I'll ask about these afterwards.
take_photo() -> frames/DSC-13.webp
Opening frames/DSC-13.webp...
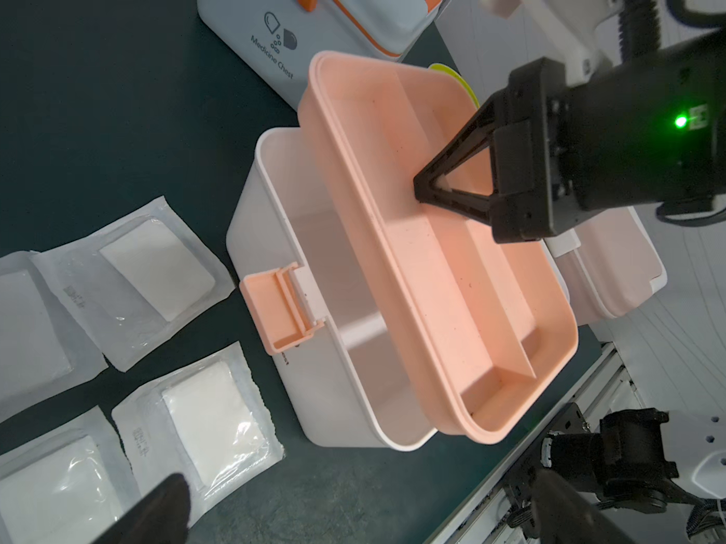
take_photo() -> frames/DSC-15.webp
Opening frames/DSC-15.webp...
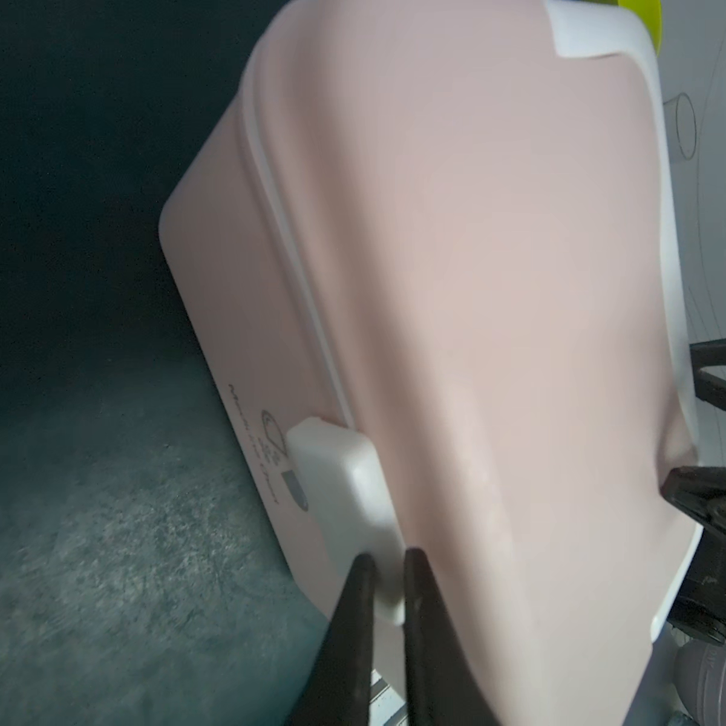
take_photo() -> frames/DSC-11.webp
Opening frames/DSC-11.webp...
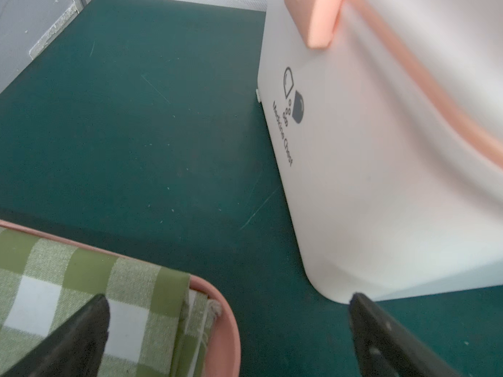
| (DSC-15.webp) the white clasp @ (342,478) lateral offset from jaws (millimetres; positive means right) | -11 |
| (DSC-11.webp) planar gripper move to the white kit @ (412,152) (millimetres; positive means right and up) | (+53, +62) |
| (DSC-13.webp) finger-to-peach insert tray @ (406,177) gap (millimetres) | 206 |
